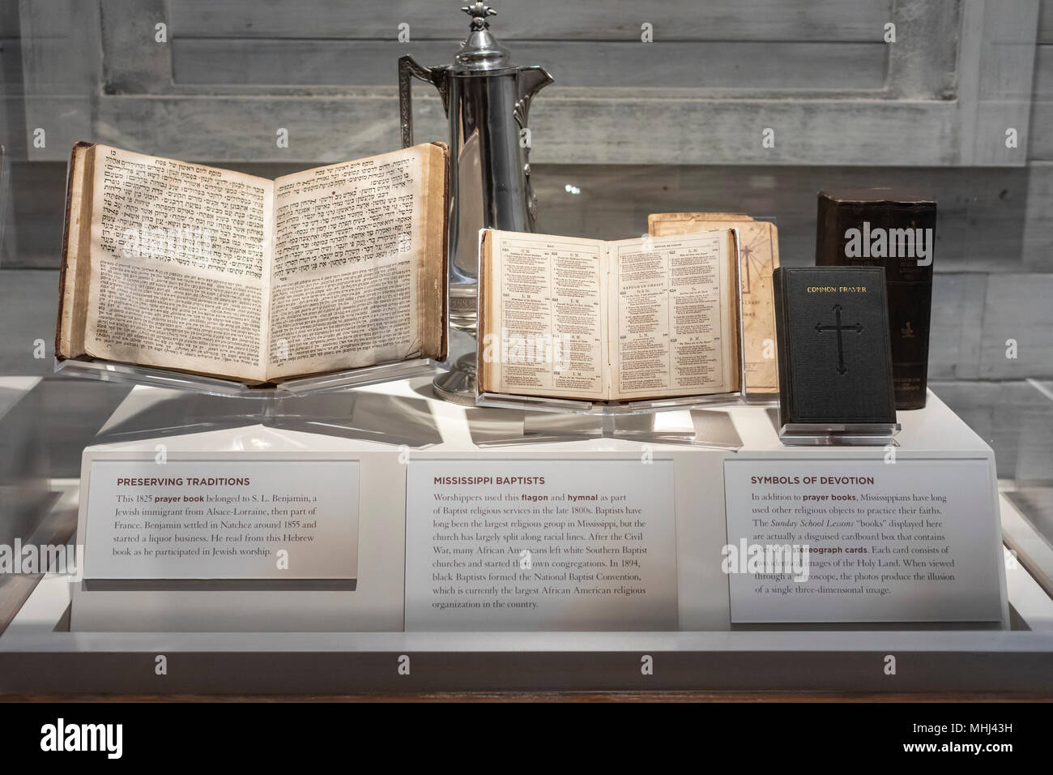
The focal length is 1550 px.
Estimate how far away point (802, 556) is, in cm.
125.3
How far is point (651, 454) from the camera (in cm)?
126.5
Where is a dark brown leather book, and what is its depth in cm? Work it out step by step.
Location: (901, 262)
Edge pixels: (863, 190), (922, 405)
Apparent size = √((922 - 863)² + (405 - 190)²) = 223 px
Real size ≈ 19.5 cm
Distance = focal length × real size / apparent size = 1550 × 19.5 / 223 = 135.5 cm
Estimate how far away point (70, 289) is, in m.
1.270
